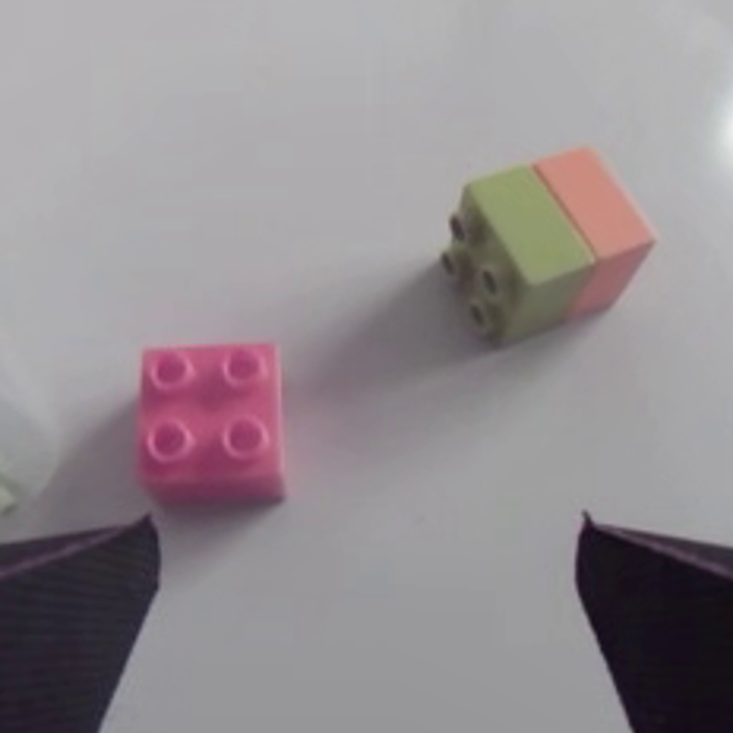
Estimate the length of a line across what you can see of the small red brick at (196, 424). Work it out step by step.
Physical size ≈ 3.1 cm
Endpoints: (137, 424), (282, 424)
Size in the image = 282 - 137 = 145 px
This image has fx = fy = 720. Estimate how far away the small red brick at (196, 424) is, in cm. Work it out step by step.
Distance from the camera = focal length · physical size / size in the image = 720 · 3.1 / 145 = 15.4 cm
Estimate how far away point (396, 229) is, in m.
0.196
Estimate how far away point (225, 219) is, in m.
0.195
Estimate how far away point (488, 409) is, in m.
0.175
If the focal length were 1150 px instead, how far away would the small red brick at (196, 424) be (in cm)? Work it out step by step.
Distance from the camera = focal length · physical size / size in the image = 1150 · 3.1 / 145 = 24.6 cm
